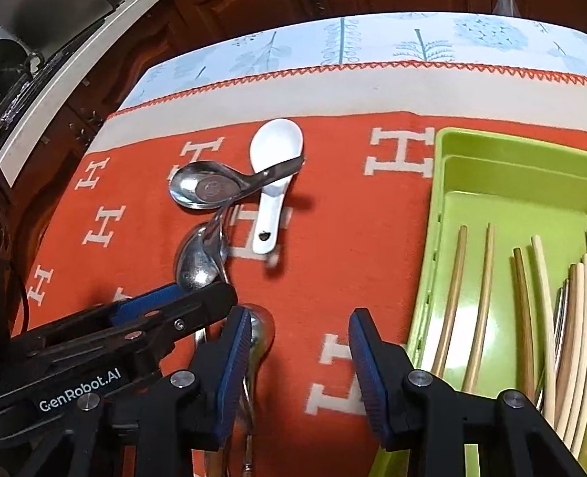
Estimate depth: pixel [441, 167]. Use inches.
It's about 5.5in away.
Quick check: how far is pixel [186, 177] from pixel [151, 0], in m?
About 0.605m apart.
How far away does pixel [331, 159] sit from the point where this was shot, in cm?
Approximately 22.4cm.
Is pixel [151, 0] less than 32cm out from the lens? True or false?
False.
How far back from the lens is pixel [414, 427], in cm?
I'd say 6.5cm.
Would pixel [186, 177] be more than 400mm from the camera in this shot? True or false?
False.
